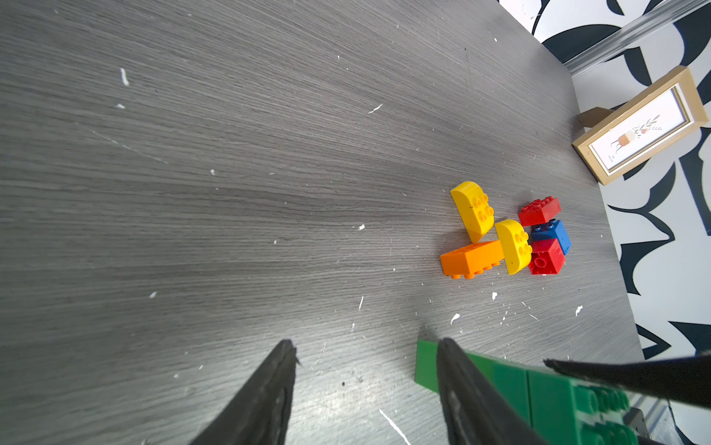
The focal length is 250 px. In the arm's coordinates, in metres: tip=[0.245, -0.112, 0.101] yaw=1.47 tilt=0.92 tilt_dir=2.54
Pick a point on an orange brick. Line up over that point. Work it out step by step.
Orange brick: at (471, 257)
Where the gripper would land: (291, 331)
Offset right in the picture ≈ 0.154 m
Offset up in the picture ≈ 0.053 m
Picture right, in the arm's axes = (cos(yaw), sin(yaw)) = (cos(1.47), sin(1.47)) = (0.101, 0.995)
Picture up, in the arm's axes = (-sin(yaw), cos(yaw)) = (-0.995, 0.101)
Move = offset right · picture right + offset up · picture up = 0.154 · (0.101, 0.995) + 0.053 · (-0.995, 0.101) = (-0.037, 0.159) m
New position = tip + move = (0.245, -0.112) + (-0.037, 0.159) = (0.208, 0.047) m
Distance to move = √((-0.037)² + 0.159²) = 0.163 m
Lined up to begin with (within 0.02 m)? 0.163 ≥ 0.02, so no
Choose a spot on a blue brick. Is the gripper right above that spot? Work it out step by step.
Blue brick: at (553, 234)
Where the gripper would land: (291, 331)
Offset right in the picture ≈ 0.353 m
Offset up in the picture ≈ 0.098 m
Picture right, in the arm's axes = (cos(yaw), sin(yaw)) = (cos(1.47), sin(1.47)) = (0.101, 0.995)
Picture up, in the arm's axes = (-sin(yaw), cos(yaw)) = (-0.995, 0.101)
Move = offset right · picture right + offset up · picture up = 0.353 · (0.101, 0.995) + 0.098 · (-0.995, 0.101) = (-0.062, 0.361) m
New position = tip + move = (0.245, -0.112) + (-0.062, 0.361) = (0.183, 0.249) m
Distance to move = √((-0.062)² + 0.361²) = 0.366 m
Lined up (within 0.02 m)? 0.366 ≥ 0.02, so no
